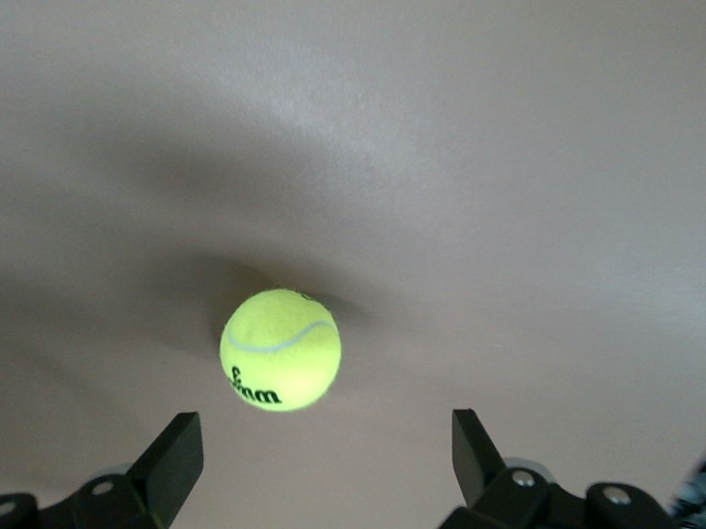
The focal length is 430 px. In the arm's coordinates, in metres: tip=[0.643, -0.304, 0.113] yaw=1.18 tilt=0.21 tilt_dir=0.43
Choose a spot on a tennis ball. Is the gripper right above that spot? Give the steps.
Tennis ball: at (280, 341)
Where the gripper would land: (314, 347)
Offset right in the picture ≈ -0.018 m
Offset up in the picture ≈ 0.007 m
Picture right, in the arm's axes = (cos(yaw), sin(yaw)) = (cos(1.18), sin(1.18)) = (0.381, 0.925)
Picture up, in the arm's axes = (-sin(yaw), cos(yaw)) = (-0.925, 0.381)
Move = offset right × picture right + offset up × picture up = -0.018 × (0.381, 0.925) + 0.007 × (-0.925, 0.381) = (-0.013, -0.014) m
New position = tip + move = (0.643, -0.304) + (-0.013, -0.014) = (0.630, -0.318) m
Distance to move = √((-0.013)² + (-0.014)²) = 0.019 m
Lined up (within 0.02 m)? 0.019 < 0.02, so yes
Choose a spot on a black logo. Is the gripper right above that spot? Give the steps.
Black logo: at (260, 396)
Where the gripper would land: (314, 347)
Offset right in the picture ≈ -0.029 m
Offset up in the picture ≈ -0.023 m
Picture right, in the arm's axes = (cos(yaw), sin(yaw)) = (cos(1.18), sin(1.18)) = (0.381, 0.925)
Picture up, in the arm's axes = (-sin(yaw), cos(yaw)) = (-0.925, 0.381)
Move = offset right × picture right + offset up × picture up = -0.029 × (0.381, 0.925) + (-0.023) × (-0.925, 0.381) = (0.010, -0.036) m
New position = tip + move = (0.643, -0.304) + (0.010, -0.036) = (0.653, -0.340) m
Distance to move = √(0.010² + (-0.036)²) = 0.037 m
Lined up (within 0.02 m)? 0.037 ≥ 0.02, so no
